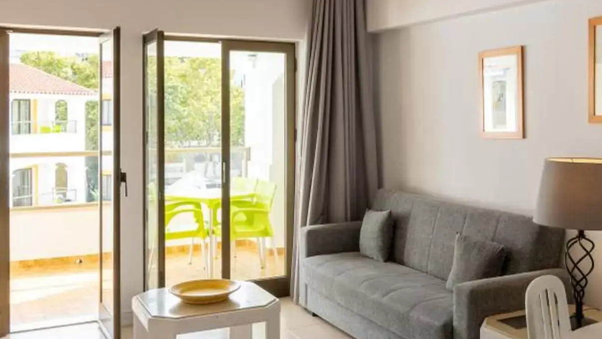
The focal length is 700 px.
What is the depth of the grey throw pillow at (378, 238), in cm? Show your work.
Edges: (377, 210), (377, 261)
True span ≈ 36.4 cm
Span in pixels = 261 − 210 = 51 px
Depth = focal length × true span / span in pixels = 700 × 36.4 / 51 = 499.6 cm
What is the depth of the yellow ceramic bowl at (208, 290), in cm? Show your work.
Edges: (170, 290), (238, 286)
True span ≈ 37.1 cm
Span in pixels = √((238 − 170)² + (290 − 286)²) = 68 px
Depth = focal length × true span / span in pixels = 700 × 37.1 / 68 = 381.9 cm
